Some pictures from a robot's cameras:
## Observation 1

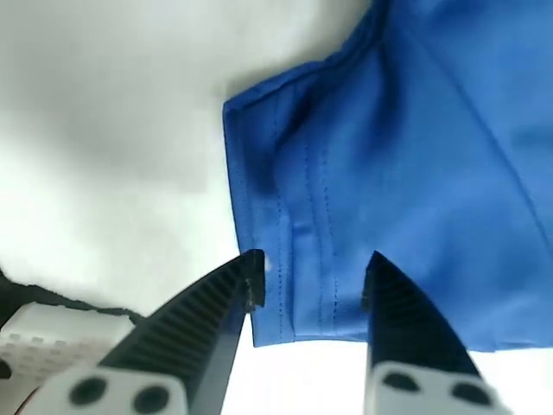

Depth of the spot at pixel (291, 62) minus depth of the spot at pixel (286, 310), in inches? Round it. -2 inches
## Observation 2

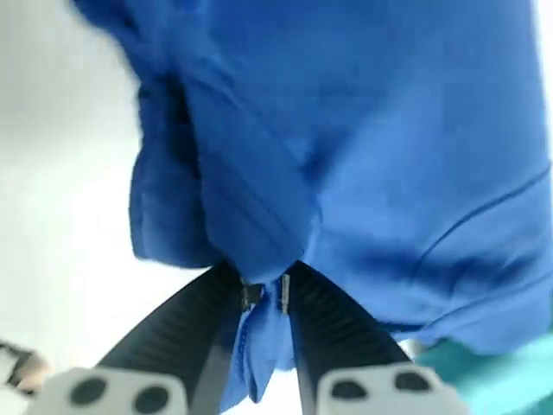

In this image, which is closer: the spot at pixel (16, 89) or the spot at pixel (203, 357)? the spot at pixel (203, 357)
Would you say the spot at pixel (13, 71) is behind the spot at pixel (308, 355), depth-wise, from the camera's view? yes
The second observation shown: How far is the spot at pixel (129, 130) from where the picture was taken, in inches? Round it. 6 inches
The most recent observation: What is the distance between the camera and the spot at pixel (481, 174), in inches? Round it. 6 inches
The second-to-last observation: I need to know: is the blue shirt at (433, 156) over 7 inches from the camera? no
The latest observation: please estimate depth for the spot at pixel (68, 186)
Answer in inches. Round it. 7 inches
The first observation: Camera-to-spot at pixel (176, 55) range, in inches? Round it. 5 inches
